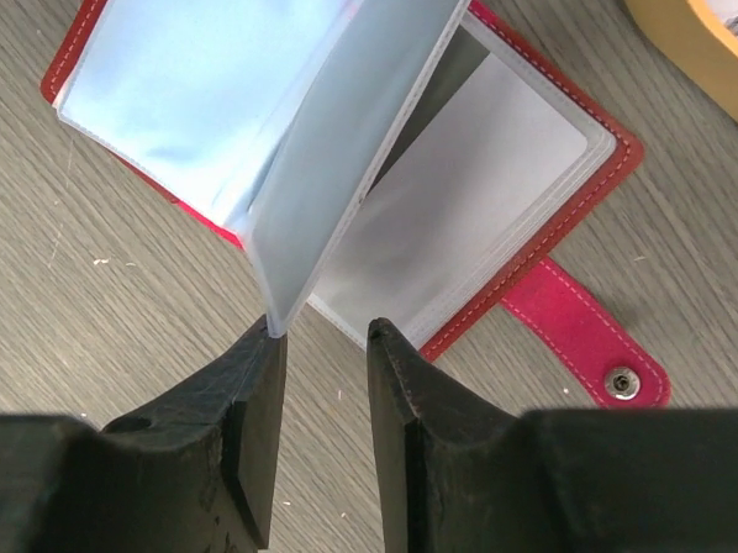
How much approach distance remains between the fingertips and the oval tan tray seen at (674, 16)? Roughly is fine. 3 centimeters.
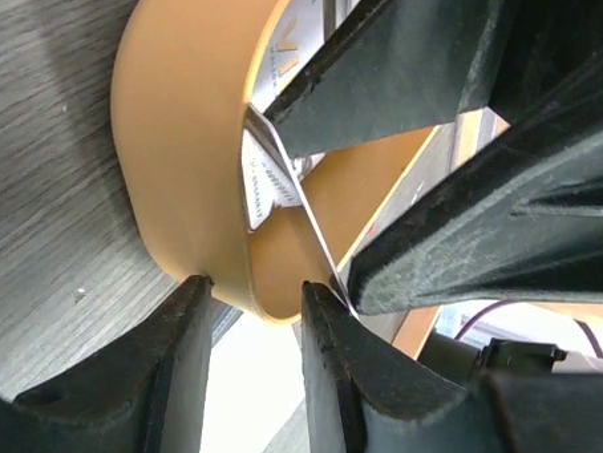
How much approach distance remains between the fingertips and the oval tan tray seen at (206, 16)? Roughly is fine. 3 centimeters.
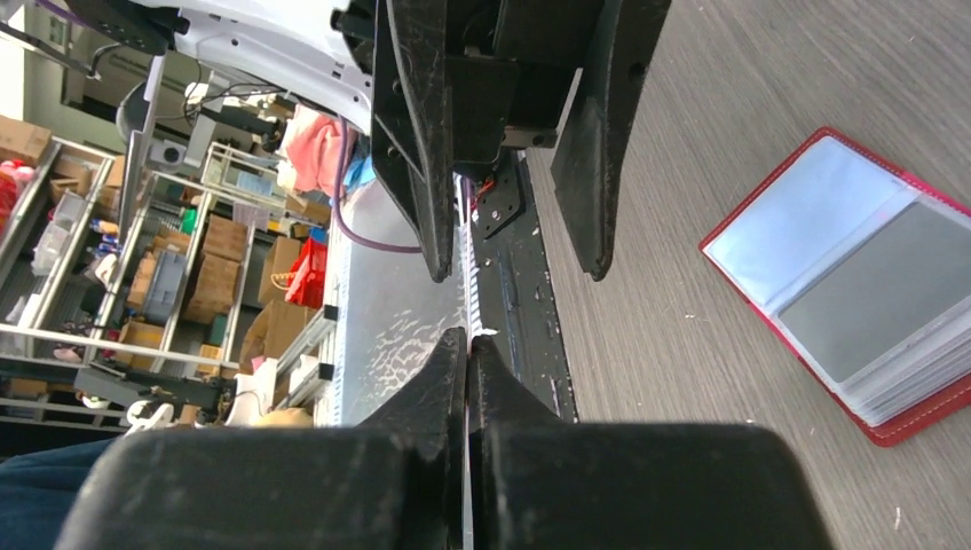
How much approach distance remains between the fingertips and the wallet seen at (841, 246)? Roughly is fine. 10 centimeters.
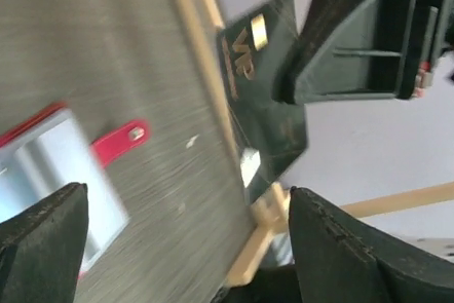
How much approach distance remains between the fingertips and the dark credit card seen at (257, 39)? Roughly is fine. 6 centimeters.
